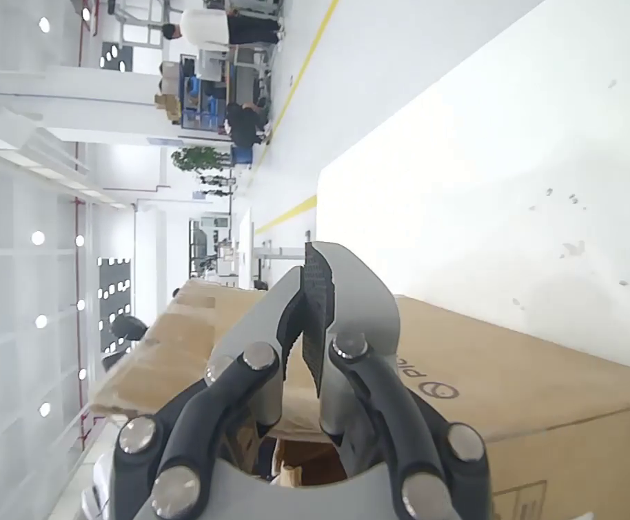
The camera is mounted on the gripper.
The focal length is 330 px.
From the viewpoint of this photo, the surface at column 153, row 185 is 7.03 m away.
The distance from the camera to the surface at column 583, row 516 is 0.13 m.
The distance from the camera to the surface at column 590, row 192 is 0.21 m.
Along the camera's viewing axis, the surface at column 361, row 103 is 2.02 m out.
The surface at column 12, row 407 sits 4.35 m from the camera.
In camera coordinates, the surface at column 48, row 240 has a depth of 5.60 m.
Along the camera's viewing axis, the surface at column 363, row 351 is 0.08 m out.
The vector from the surface at column 48, row 240 to the surface at column 590, row 192 has a length of 7.29 m.
